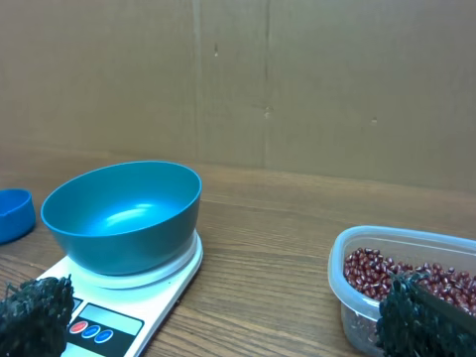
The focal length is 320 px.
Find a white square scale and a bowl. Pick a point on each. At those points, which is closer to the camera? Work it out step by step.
White square scale: at (122, 303), depth: about 31.1 cm
Bowl: at (118, 214), depth: about 41.9 cm
Compare the depths: 31.1 < 41.9
Closer to the camera: white square scale
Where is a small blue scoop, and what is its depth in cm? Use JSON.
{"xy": [1, 223], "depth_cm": 42.5}
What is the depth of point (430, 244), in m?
0.311
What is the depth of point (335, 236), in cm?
44.0
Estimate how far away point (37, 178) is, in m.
0.647
